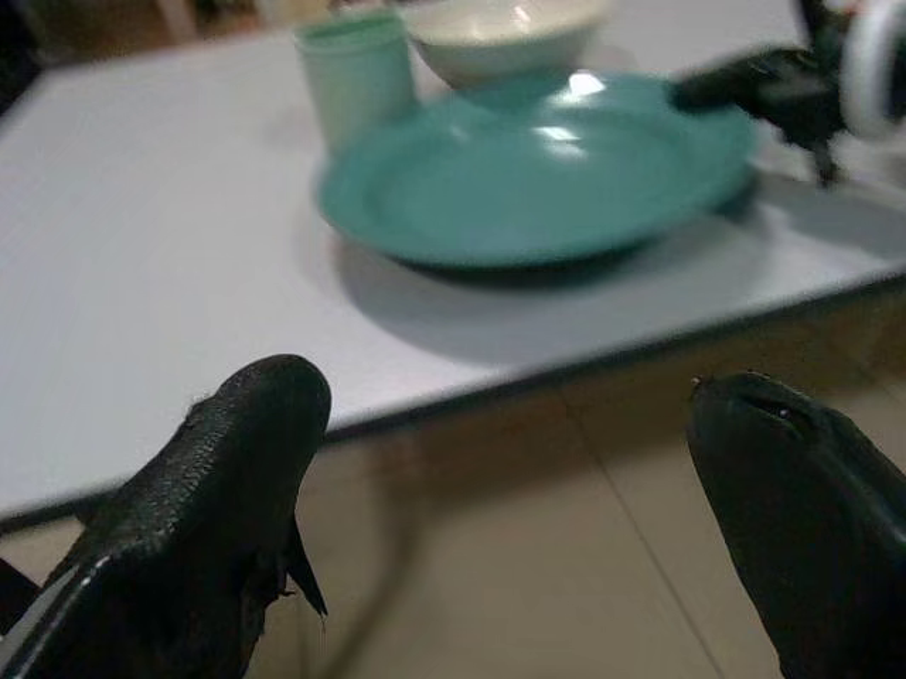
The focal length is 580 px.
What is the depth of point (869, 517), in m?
0.062
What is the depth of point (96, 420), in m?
0.267
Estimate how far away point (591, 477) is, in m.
0.913
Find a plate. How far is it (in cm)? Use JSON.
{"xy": [532, 170], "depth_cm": 36.4}
